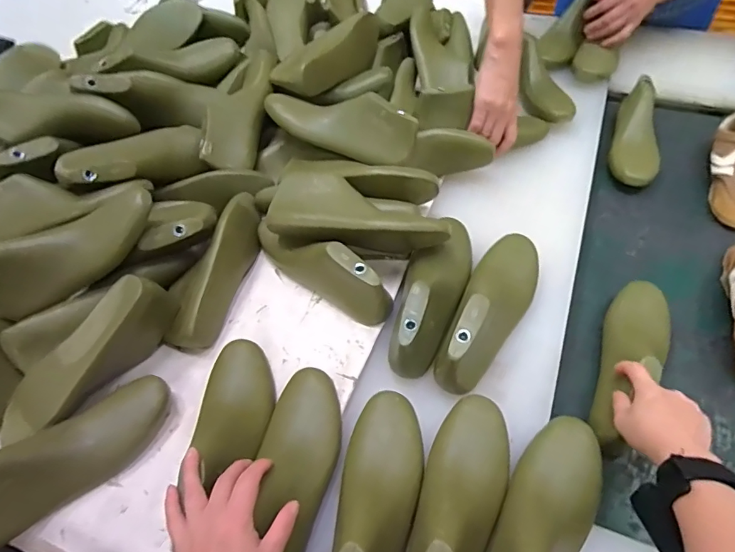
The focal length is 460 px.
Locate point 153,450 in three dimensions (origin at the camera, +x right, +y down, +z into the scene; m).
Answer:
(-0.251, 0.205, 0.531)

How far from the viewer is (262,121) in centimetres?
79.5

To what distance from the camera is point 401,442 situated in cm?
48.0

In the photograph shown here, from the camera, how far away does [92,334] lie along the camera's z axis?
0.537 m

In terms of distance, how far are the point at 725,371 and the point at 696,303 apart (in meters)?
0.106

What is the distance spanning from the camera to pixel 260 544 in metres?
0.375

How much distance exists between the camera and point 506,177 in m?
0.768

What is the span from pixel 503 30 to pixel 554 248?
1.119 feet

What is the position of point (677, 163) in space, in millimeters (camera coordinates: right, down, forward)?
(551, -199, 822)

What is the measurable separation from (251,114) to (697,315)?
0.738 metres

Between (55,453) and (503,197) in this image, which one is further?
(503,197)

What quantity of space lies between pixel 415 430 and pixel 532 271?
26.8cm

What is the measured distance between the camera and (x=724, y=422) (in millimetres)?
559

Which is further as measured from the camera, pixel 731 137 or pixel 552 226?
pixel 731 137

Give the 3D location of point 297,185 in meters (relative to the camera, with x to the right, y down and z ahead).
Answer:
(-0.098, -0.125, 0.647)

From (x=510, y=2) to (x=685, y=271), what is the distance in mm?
486

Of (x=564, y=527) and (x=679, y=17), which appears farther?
(x=679, y=17)

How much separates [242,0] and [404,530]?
3.815 feet

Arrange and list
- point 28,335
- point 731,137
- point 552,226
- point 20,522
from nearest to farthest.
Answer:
point 20,522 → point 28,335 → point 552,226 → point 731,137

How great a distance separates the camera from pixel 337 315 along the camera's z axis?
0.639m

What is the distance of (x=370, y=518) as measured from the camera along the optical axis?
0.405m

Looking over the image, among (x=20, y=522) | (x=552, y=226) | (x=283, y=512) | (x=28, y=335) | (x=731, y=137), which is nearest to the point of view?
(x=283, y=512)

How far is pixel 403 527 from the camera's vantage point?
436mm
